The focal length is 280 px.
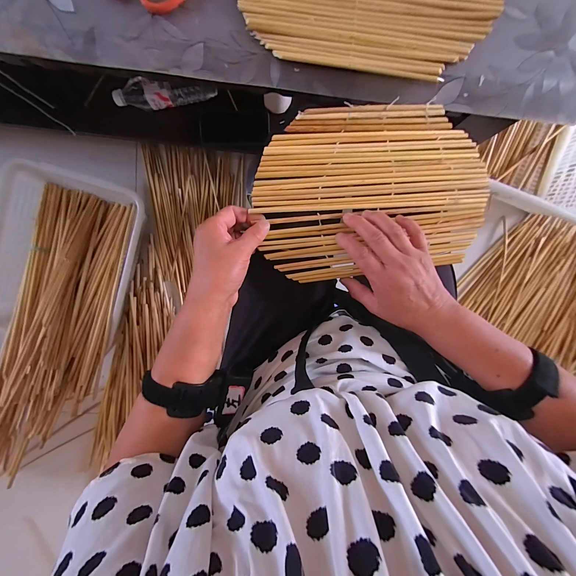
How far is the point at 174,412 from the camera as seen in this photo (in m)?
0.28

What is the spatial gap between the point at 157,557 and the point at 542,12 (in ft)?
2.04

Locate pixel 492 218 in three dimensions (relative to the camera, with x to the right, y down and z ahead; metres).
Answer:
(0.593, -0.201, 0.811)

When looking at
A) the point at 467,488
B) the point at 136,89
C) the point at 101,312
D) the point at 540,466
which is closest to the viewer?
the point at 467,488

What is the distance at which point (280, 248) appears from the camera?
34.2 cm

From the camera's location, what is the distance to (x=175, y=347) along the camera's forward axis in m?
0.28

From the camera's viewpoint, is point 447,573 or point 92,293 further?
point 92,293

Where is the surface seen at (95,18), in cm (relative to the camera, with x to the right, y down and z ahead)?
(-21.0, -29.4, 30.5)

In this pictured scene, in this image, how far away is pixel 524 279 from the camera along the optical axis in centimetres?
80.8

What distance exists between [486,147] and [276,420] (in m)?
0.81

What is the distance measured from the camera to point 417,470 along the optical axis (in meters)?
0.18

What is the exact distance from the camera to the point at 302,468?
0.633 ft

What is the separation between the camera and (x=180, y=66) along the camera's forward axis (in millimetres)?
314

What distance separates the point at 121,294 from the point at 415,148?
2.272 feet

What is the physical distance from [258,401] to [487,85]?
1.494 feet

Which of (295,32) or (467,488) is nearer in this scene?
(467,488)

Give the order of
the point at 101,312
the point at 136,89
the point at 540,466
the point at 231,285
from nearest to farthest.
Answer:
1. the point at 540,466
2. the point at 231,285
3. the point at 136,89
4. the point at 101,312

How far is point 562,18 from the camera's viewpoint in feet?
1.04

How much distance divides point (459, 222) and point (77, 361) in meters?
0.81

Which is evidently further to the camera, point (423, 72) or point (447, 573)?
point (423, 72)

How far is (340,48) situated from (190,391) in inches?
15.84

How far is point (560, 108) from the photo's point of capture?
0.33m

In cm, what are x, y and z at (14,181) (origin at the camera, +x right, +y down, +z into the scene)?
(-65.5, -25.6, 67.0)
